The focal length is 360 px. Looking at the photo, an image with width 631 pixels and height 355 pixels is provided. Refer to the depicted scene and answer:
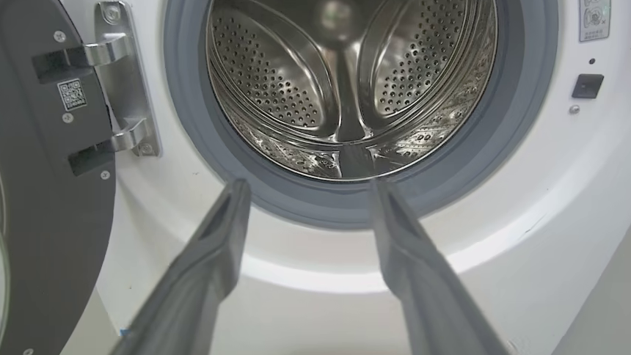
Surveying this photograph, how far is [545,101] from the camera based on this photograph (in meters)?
0.334

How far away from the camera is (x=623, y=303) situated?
2.268 feet

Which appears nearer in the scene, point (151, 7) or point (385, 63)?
point (151, 7)

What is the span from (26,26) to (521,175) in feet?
1.441

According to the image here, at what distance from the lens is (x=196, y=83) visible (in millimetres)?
327

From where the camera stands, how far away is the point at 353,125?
2.500ft

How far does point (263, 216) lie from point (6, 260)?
24.8 cm

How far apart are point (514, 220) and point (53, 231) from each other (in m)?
0.439

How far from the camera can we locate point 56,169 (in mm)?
267

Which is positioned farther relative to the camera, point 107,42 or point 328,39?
point 328,39

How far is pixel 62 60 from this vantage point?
25.7cm

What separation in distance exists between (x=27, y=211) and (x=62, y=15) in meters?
0.141

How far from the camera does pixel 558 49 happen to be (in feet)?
1.008

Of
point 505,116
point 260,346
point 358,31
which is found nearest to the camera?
point 505,116

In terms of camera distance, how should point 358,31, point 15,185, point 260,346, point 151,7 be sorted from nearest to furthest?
point 15,185
point 151,7
point 260,346
point 358,31

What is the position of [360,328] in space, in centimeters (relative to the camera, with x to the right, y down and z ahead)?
(5.9, 20.0, 48.1)

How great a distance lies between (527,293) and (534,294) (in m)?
0.011

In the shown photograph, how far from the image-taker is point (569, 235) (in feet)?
1.279

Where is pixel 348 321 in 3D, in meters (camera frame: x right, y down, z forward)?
(0.042, 0.187, 0.474)

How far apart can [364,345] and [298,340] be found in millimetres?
91

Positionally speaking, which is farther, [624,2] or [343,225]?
[343,225]

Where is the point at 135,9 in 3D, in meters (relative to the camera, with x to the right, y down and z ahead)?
(-0.149, -0.139, 0.294)

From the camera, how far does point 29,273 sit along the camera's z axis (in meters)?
0.270
